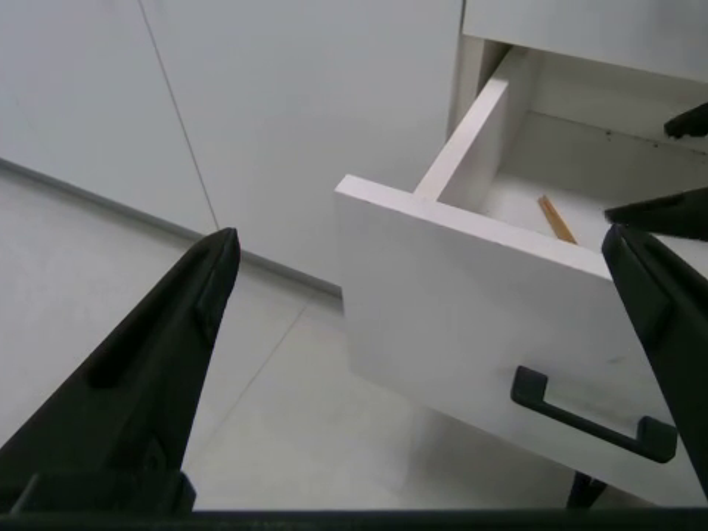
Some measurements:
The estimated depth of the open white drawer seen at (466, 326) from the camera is 315 mm.
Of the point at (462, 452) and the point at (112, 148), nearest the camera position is the point at (462, 452).
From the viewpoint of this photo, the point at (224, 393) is 748 mm away.
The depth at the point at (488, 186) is 526 mm.
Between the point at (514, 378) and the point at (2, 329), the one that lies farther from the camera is the point at (2, 329).
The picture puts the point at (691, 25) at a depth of 339 mm.
